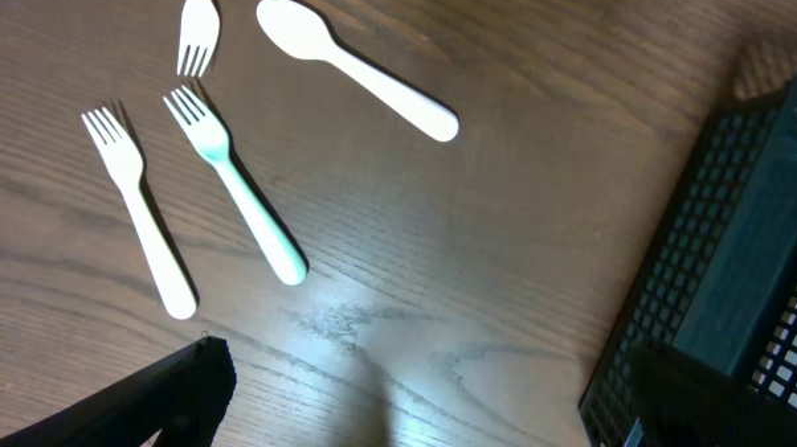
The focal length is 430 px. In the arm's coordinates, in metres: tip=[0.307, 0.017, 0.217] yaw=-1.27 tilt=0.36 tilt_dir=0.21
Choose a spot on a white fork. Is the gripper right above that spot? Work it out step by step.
White fork: pixel (113, 142)
Spot straight below the gripper: (414, 224)
Offset right in the picture ~ -0.219 m
Offset up in the picture ~ 0.059 m
Picture right, in the arm's axes = (cos(yaw), sin(yaw)) = (cos(-1.27), sin(-1.27)) = (0.296, -0.955)
Picture up, in the arm's axes = (-sin(yaw), cos(yaw)) = (0.955, 0.296)
Move = offset right * picture right + offset up * picture up = -0.219 * (0.296, -0.955) + 0.059 * (0.955, 0.296) = (-0.008, 0.227) m
Goal = tip + move = (0.307, 0.017) + (-0.008, 0.227) = (0.299, 0.244) m
Distance to move = sqrt((-0.008)**2 + 0.227**2) = 0.227 m
Lined up (within 0.02 m)? 0.227 >= 0.02, so no
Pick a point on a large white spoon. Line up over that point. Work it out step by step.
Large white spoon: pixel (293, 24)
Spot straight below the gripper: (414, 224)
Offset right in the picture ~ -0.087 m
Offset up in the picture ~ 0.141 m
Picture right, in the arm's axes = (cos(yaw), sin(yaw)) = (cos(-1.27), sin(-1.27)) = (0.296, -0.955)
Picture up, in the arm's axes = (-sin(yaw), cos(yaw)) = (0.955, 0.296)
Move = offset right * picture right + offset up * picture up = -0.087 * (0.296, -0.955) + 0.141 * (0.955, 0.296) = (0.109, 0.125) m
Goal = tip + move = (0.307, 0.017) + (0.109, 0.125) = (0.416, 0.142) m
Distance to move = sqrt(0.109**2 + 0.125**2) = 0.166 m
Lined up to begin with (within 0.02 m)? 0.166 >= 0.02, so no
